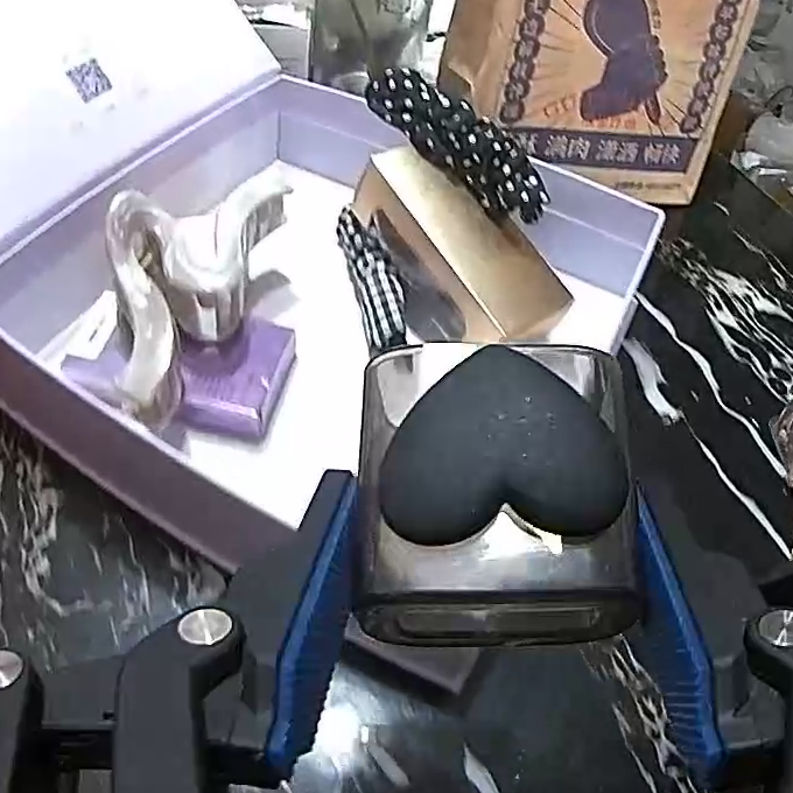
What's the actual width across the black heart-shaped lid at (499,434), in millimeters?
Around 33mm.

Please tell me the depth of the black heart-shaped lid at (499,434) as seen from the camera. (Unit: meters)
Around 0.100m.

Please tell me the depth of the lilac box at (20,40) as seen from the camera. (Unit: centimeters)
Around 25.2cm.

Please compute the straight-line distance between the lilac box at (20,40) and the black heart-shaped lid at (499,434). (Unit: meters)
Around 0.291m.

